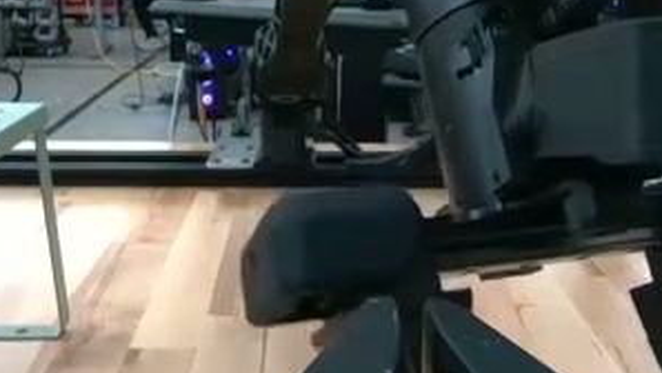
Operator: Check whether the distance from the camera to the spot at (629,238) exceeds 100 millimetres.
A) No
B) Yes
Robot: B) Yes
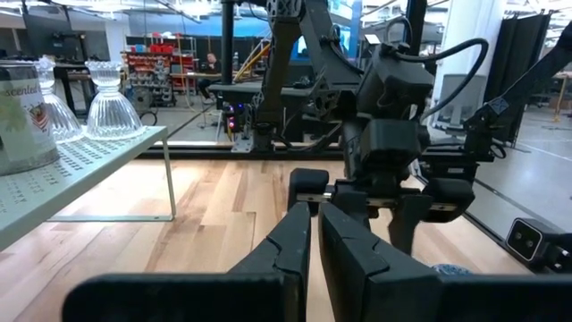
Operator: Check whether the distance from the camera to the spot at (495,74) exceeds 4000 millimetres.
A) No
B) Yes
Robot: A) No
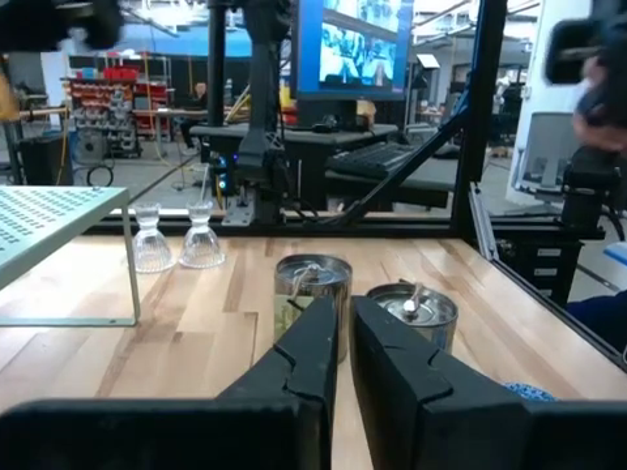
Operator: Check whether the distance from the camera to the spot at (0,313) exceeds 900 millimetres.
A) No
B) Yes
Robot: A) No
